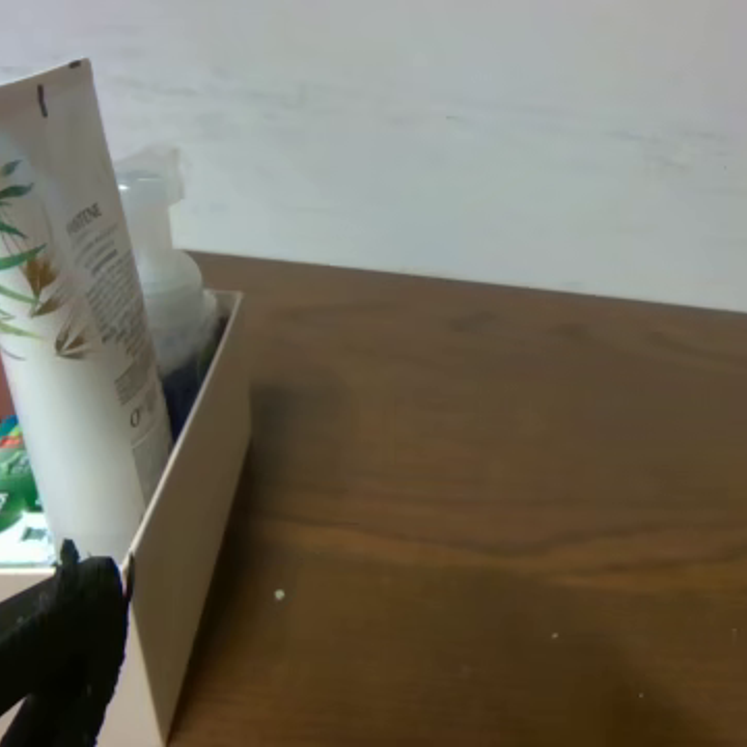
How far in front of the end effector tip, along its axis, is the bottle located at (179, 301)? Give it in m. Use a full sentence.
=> To be level with the bottle located at (179, 301), the gripper must still advance 0.20 metres.
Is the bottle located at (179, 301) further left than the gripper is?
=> Yes.
